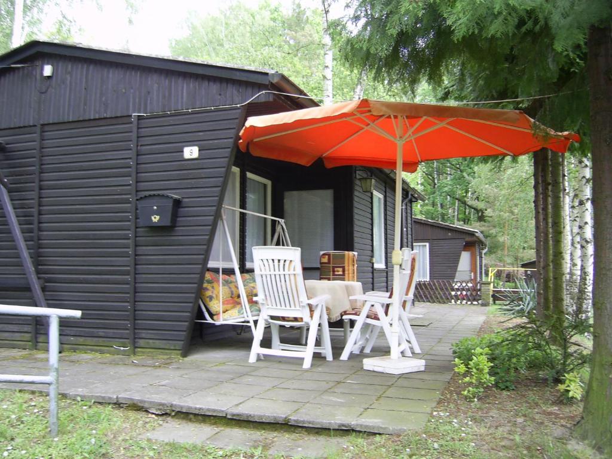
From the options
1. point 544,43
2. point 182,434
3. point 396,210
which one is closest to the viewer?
point 182,434

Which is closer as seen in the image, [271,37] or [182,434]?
[182,434]

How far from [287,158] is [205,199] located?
3.73ft

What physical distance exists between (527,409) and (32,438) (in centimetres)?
288

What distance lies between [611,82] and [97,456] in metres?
3.42

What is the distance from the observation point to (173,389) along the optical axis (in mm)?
3793

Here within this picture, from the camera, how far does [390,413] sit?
3.15 m

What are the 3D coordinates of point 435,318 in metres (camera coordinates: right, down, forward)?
(2.39, 1.63, 9.84)

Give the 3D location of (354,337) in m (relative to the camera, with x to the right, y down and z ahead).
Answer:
(0.45, 1.00, 4.96)

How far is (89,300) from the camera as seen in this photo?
552cm

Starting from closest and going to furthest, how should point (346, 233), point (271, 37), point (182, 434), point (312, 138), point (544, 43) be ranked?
point (182, 434) < point (544, 43) < point (312, 138) < point (346, 233) < point (271, 37)

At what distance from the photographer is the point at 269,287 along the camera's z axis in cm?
480

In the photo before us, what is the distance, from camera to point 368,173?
26.9 feet

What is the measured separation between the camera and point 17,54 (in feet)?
19.2

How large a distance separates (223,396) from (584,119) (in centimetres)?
363

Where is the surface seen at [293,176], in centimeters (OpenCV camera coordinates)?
(-19, -78, 787)

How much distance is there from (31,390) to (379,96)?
17.8 metres

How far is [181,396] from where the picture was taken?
141 inches

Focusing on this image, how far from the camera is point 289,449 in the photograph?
2836 mm

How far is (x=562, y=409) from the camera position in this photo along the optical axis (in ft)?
10.6

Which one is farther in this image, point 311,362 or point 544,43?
point 311,362

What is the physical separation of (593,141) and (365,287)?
19.0ft

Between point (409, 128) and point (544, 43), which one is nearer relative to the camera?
point (544, 43)
